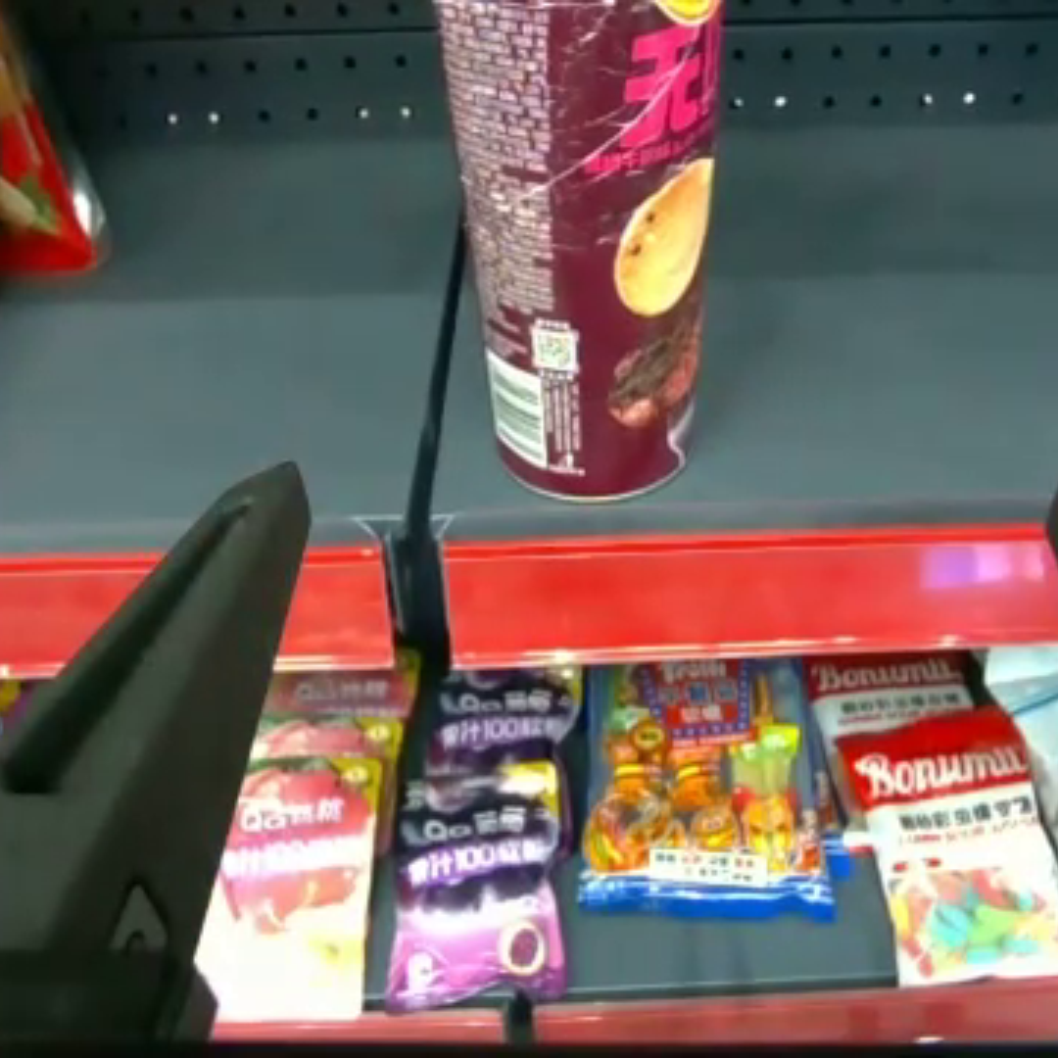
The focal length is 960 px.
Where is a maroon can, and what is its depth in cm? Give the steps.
Pixel: (568, 265)
Opposite edges: (468, 249), (706, 249)
Size in pixels = 706 − 468 = 238 px
Physical size ≈ 6.3 cm
Depth = focal length × physical size ÷ size in pixels = 960 × 6.3 ÷ 238 = 25.4 cm
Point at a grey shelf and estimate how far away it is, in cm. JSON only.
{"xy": [1000, 383], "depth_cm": 34.3}
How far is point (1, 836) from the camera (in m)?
0.069
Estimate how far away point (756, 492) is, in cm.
30.4
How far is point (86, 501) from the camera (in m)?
0.310
